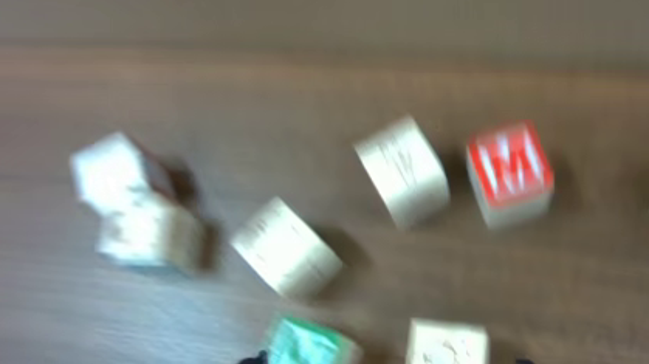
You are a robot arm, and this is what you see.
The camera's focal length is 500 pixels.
How far back from the lens is the red-faced cube seen at (510, 174)? Use a full sentence.
The image puts the red-faced cube seen at (510, 174) at a depth of 22.5 cm.
How much is the distance from the red-faced cube seen at (510, 174) to the pale wooden cube seen at (397, 154)? Use a full sentence.
As the crow flies, the red-faced cube seen at (510, 174) to the pale wooden cube seen at (397, 154) is 5.3 cm.
Is the breadth of the red-faced cube seen at (510, 174) smaller than 5.3 cm? Reply YES or NO.
YES
